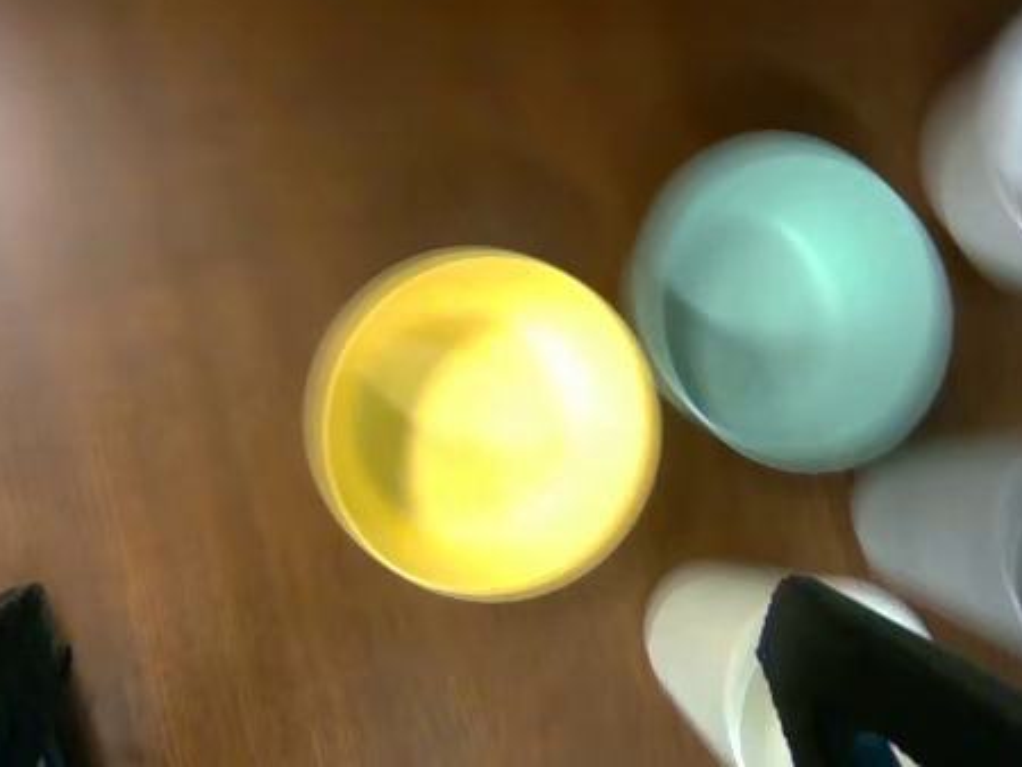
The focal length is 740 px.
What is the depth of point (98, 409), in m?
0.287
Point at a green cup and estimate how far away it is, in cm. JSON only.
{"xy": [789, 282], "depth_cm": 32.6}
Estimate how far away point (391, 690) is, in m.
0.294
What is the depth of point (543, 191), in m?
0.316
